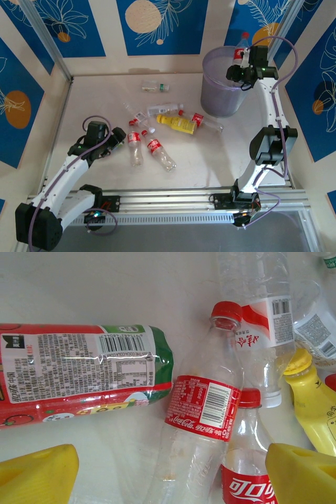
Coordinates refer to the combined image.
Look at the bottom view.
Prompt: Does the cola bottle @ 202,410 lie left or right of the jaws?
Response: right

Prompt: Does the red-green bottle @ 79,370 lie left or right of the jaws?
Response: left

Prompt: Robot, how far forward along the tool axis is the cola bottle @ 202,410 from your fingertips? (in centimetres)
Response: approx. 6.9 centimetres

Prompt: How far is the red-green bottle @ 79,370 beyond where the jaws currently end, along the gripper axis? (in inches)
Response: approx. 1.3 inches

